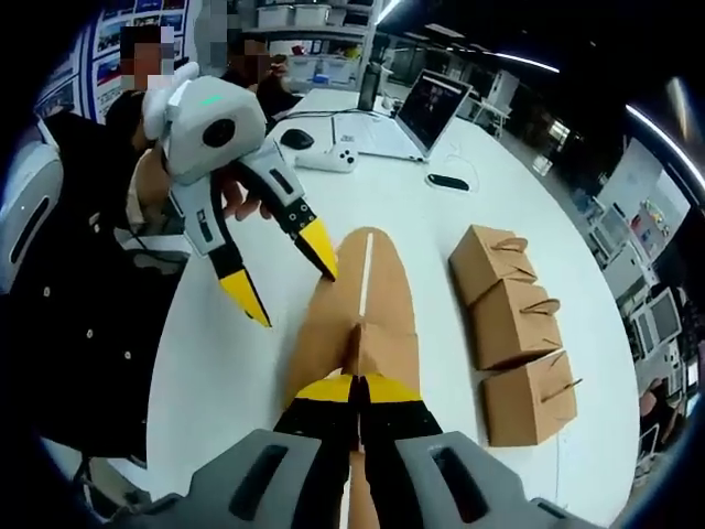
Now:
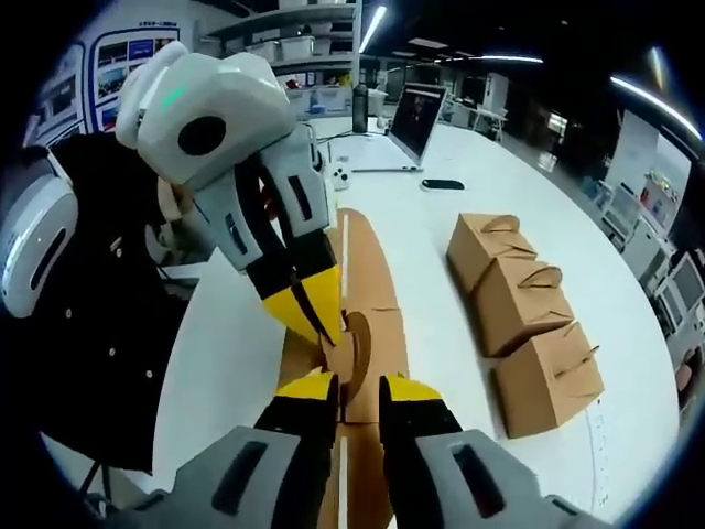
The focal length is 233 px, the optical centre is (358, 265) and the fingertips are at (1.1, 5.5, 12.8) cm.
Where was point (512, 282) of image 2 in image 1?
[515, 306]
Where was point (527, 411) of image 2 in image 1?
[510, 426]
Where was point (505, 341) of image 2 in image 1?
[499, 359]
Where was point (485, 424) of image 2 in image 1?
[469, 431]
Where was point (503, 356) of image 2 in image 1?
[494, 371]
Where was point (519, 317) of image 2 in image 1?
[518, 343]
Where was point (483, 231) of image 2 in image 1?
[492, 249]
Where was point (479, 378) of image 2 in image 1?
[469, 389]
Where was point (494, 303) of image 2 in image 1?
[493, 321]
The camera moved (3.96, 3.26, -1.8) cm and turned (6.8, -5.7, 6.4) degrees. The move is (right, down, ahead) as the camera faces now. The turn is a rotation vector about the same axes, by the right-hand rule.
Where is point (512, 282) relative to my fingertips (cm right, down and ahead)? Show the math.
Same point in image 1: (515, 306)
Lens distortion: too large to triangulate
Estimated depth ≈ 21.5 cm
Right of the camera ≈ 17.0 cm
Down from the camera ≈ 1.9 cm
Offset = (right, down, depth) − fingertips = (17.0, 1.9, 21.5) − (1.1, 5.5, 12.8) = (15.9, -3.6, 8.7) cm
Between the fingers? no
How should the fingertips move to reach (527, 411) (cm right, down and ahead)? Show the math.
Same point in image 1: (510, 426)
Lens distortion: too large to triangulate
Estimated depth ≈ 14.7 cm
Right of the camera ≈ 16.5 cm
Down from the camera ≈ 14.3 cm
Offset = (right, down, depth) − fingertips = (16.5, 14.3, 14.7) − (1.1, 5.5, 12.8) = (15.4, 8.8, 1.9) cm
Between the fingers? no
